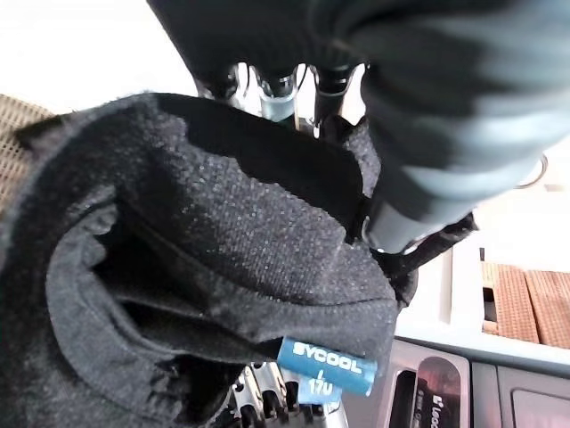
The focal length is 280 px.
(1) Distance of pixel 261,121 from the lens? Report lengths in mm. Just the number.
Solution: 91
(2) camera to pixel 207,354 distance pls
Report lengths in mm. Just the number.
Solution: 91
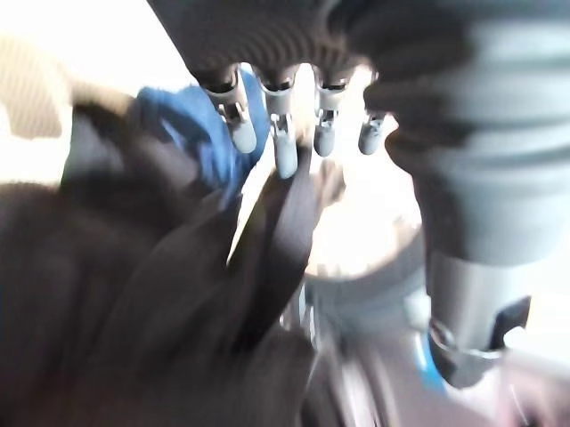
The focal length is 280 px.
(3) Distance of pixel 245,36 from the lens? Report lengths in mm. Just the number.
Solution: 64
(4) camera to pixel 273,273 distance pls
Report lengths in mm. Just the number.
Solution: 129
